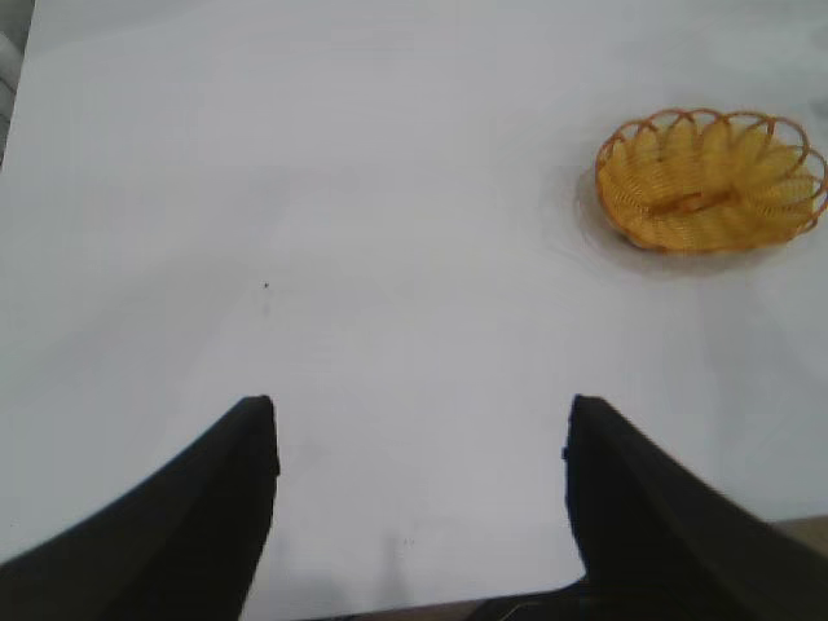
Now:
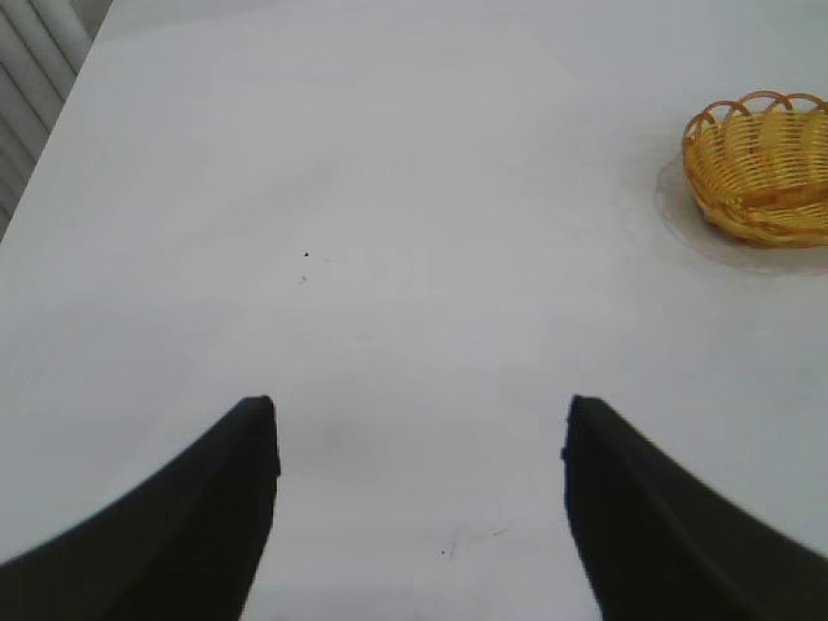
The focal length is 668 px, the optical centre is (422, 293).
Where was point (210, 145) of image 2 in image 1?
[162, 171]
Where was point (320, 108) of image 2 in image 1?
[263, 122]
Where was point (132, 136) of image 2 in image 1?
[85, 165]
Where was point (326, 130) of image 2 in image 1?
[271, 147]
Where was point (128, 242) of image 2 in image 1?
[102, 283]
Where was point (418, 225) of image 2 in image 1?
[366, 247]
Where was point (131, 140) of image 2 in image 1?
[84, 170]
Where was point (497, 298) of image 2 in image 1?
[439, 316]
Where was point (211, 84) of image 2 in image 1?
[153, 99]
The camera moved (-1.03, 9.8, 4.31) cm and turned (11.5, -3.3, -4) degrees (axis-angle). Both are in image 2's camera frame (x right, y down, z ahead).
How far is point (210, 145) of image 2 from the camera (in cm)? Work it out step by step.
Match in image 1: (162, 171)
Lens distortion: small
With the camera's turn undone = (162, 171) rotated by (-11.5, 3.3, 4) degrees = (214, 292)
Parallax in y = 292 − 145 = 147 px
Pixels from centre = 292 − 293 = -1 px
Depth = (focal length × move down − pixels from centre × move ahead) ÷ parallax = (668 × 9.8 − (-1) × 4.31) ÷ 147 = (6546.4 − (-4.31)) ÷ 147 = 6550.71 ÷ 147 = 44.6 cm
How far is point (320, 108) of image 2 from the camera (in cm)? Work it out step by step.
Match in image 1: (263, 122)
Lens distortion: small
With the camera's turn undone = (263, 122) rotated by (-11.5, 3.3, 4) degrees = (315, 252)
Parallax in y = 252 − 108 = 144 px
Pixels from centre = 252 − 293 = -41 px
Depth = (focal length × move down − pixels from centre × move ahead) ÷ parallax = (668 × 9.8 − (-41) × 4.31) ÷ 144 = (6546.4 − (-176.71)) ÷ 144 = 6723.11 ÷ 144 = 46.7 cm
